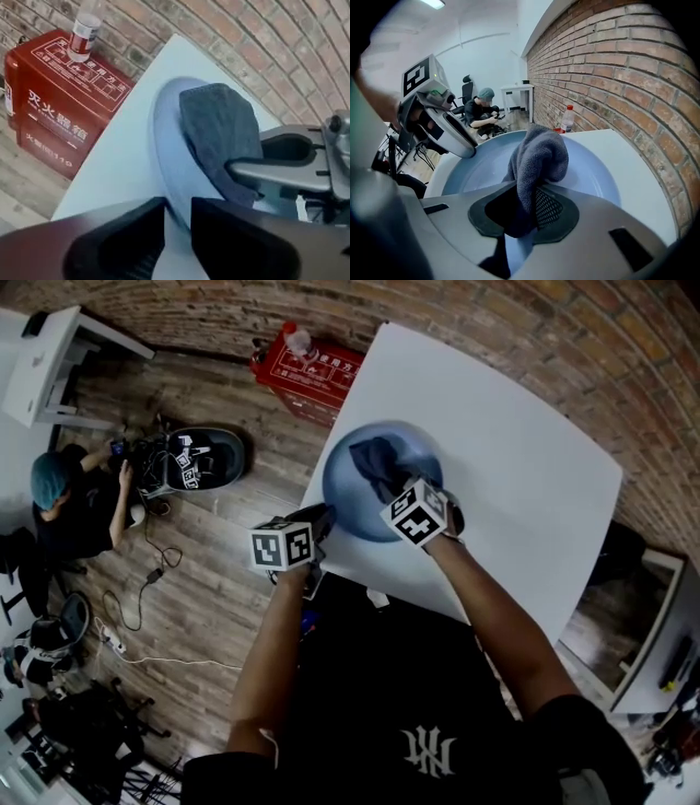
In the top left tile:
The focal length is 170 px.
Question: The spot at pixel (257, 178) from the spot at pixel (255, 11), distance?
[1] 44.1 centimeters
[2] 21.1 centimeters
Answer: 1

Question: The spot at pixel (239, 164) from the spot at pixel (208, 27), distance?
[1] 8.7 centimeters
[2] 88.1 centimeters
[3] 40.7 centimeters
[4] 18.8 centimeters
Answer: 3

Question: The spot at pixel (184, 173) from the spot at pixel (76, 114), distance?
[1] 19.9 centimeters
[2] 39.1 centimeters
[3] 150.8 centimeters
[4] 76.8 centimeters
Answer: 2

